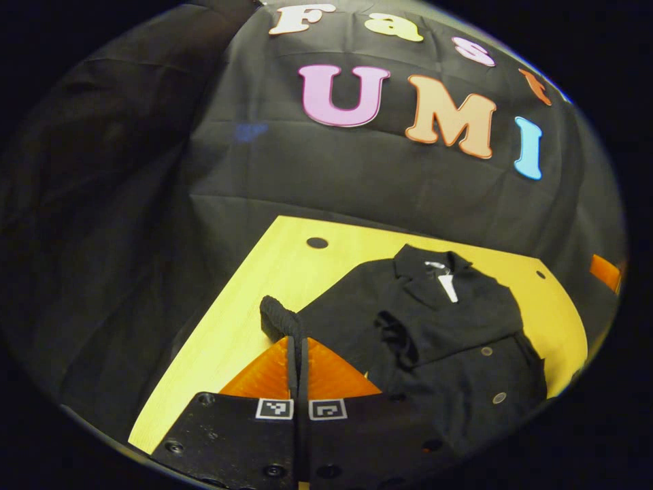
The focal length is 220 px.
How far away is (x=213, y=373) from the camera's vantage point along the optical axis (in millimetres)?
176

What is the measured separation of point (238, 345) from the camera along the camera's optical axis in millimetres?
221

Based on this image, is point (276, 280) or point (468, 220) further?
point (468, 220)

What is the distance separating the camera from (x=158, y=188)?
48.5 centimetres

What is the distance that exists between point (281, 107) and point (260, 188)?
36.4 centimetres

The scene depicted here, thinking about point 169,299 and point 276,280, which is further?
point 169,299

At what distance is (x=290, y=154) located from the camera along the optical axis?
2.262 ft

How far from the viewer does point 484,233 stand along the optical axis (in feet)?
2.16

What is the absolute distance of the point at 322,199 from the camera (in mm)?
754

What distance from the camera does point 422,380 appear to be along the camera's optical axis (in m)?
0.19

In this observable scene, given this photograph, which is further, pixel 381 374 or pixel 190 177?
pixel 190 177

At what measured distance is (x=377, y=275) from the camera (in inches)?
14.96

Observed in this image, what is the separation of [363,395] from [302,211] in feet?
2.45

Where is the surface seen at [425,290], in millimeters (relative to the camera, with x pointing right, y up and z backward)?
(179, -90, -350)

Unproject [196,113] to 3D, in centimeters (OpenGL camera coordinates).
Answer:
(-45.2, 55.7, -53.9)

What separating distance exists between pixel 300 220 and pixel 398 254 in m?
0.30

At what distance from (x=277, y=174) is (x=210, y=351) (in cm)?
68.2
